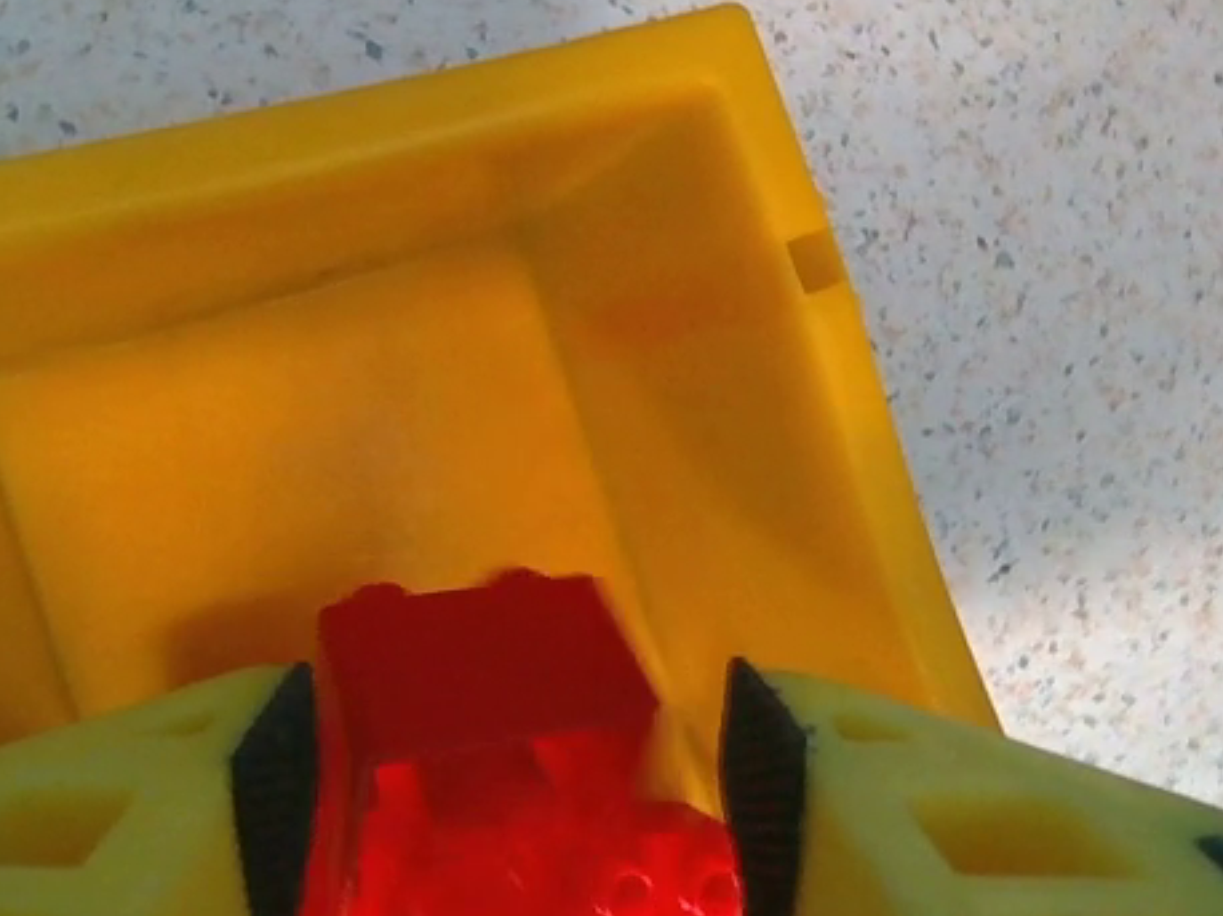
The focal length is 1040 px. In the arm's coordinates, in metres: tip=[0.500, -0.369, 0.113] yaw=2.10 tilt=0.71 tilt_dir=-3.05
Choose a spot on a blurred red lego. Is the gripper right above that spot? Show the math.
Blurred red lego: at (468, 676)
Where the gripper would land: (439, 676)
Offset right in the picture ~ 0.004 m
Offset up in the picture ~ 0.000 m
Picture right, in the arm's axes = (cos(yaw), sin(yaw)) = (cos(2.10), sin(2.10)) = (-0.505, 0.863)
Picture up, in the arm's axes = (-sin(yaw), cos(yaw)) = (-0.863, -0.505)
Move = offset right * picture right + offset up * picture up = 0.004 * (-0.505, 0.863) + 0.000 * (-0.863, -0.505) = (-0.002, 0.003) m
Goal = tip + move = (0.500, -0.369) + (-0.002, 0.003) = (0.498, -0.366) m
Distance to move = sqrt((-0.002)**2 + 0.003**2) = 0.004 m
Lined up (within 0.02 m)? 0.004 < 0.02, so yes
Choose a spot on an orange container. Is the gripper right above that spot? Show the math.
Orange container: at (324, 425)
Where the gripper would land: (439, 676)
Offset right in the picture ~ -0.004 m
Offset up in the picture ~ 0.033 m
Picture right, in the arm's axes = (cos(yaw), sin(yaw)) = (cos(2.10), sin(2.10)) = (-0.505, 0.863)
Picture up, in the arm's axes = (-sin(yaw), cos(yaw)) = (-0.863, -0.505)
Move = offset right * picture right + offset up * picture up = -0.004 * (-0.505, 0.863) + 0.033 * (-0.863, -0.505) = (-0.026, -0.020) m
Goal = tip + move = (0.500, -0.369) + (-0.026, -0.020) = (0.474, -0.389) m
Distance to move = sqrt((-0.026)**2 + (-0.020)**2) = 0.033 m
Lined up (within 0.02 m)? 0.033 >= 0.02, so no
